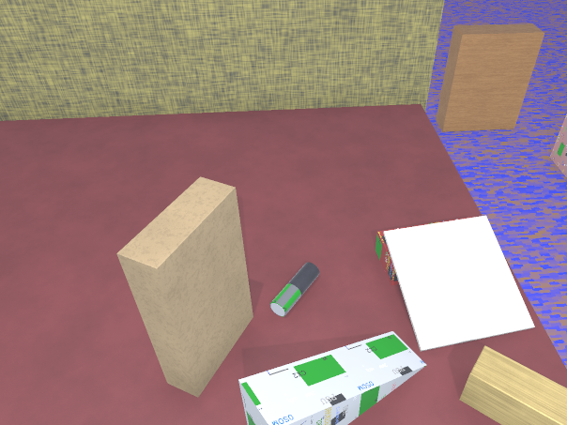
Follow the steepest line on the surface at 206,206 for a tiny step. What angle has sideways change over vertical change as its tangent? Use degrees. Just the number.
89
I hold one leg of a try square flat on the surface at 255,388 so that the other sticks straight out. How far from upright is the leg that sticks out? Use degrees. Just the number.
25
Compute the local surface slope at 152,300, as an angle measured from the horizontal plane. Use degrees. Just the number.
90
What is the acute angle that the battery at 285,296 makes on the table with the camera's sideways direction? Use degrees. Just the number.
55
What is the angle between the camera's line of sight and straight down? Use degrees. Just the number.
50
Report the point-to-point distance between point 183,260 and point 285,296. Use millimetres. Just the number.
177
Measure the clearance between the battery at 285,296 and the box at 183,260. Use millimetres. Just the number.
20
